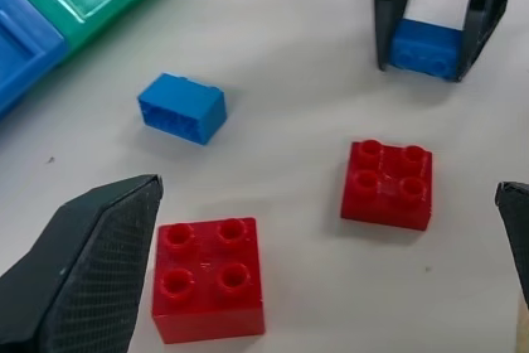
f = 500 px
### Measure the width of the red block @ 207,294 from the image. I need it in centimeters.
3.1

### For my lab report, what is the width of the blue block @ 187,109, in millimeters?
24

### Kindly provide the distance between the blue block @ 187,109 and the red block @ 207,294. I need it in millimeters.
93

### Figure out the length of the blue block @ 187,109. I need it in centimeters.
3.8

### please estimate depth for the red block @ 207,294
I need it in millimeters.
141

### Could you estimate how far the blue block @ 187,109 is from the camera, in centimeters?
20.9

